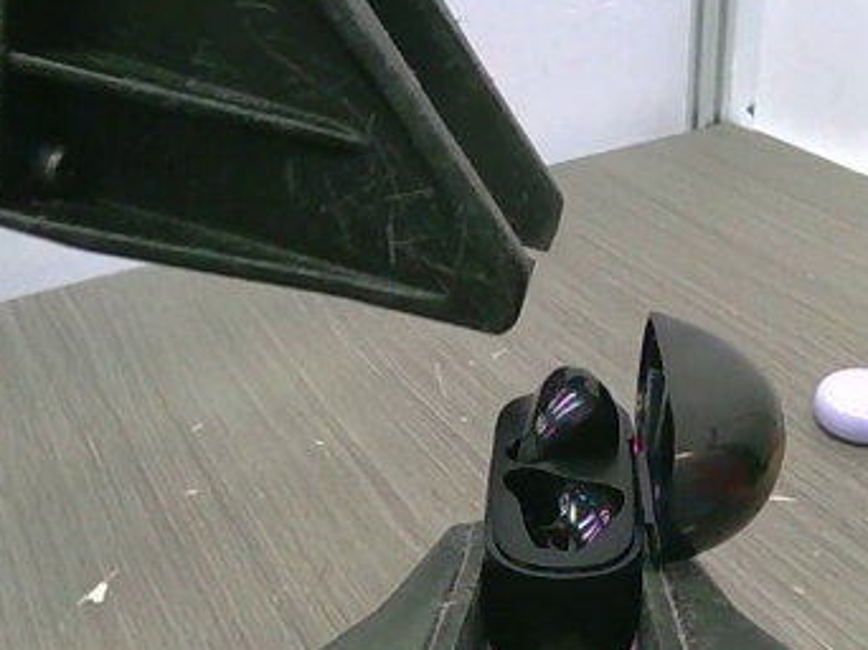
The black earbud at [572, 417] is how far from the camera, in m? 0.14 m
